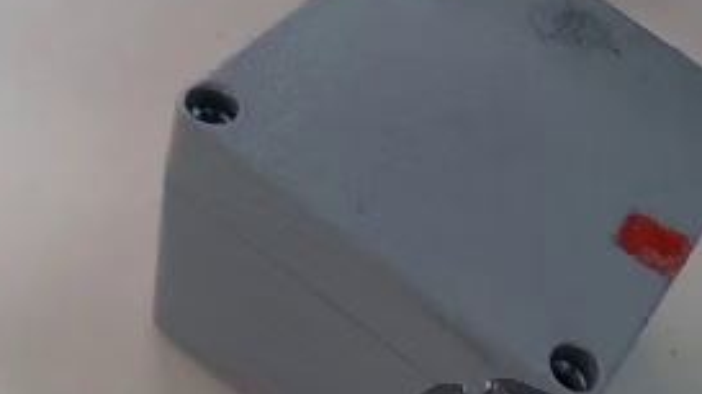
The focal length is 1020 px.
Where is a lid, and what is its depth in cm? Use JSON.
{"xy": [471, 83], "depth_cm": 15.7}
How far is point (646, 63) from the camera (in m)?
0.17
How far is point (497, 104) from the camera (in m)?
0.16
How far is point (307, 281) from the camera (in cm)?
14.9
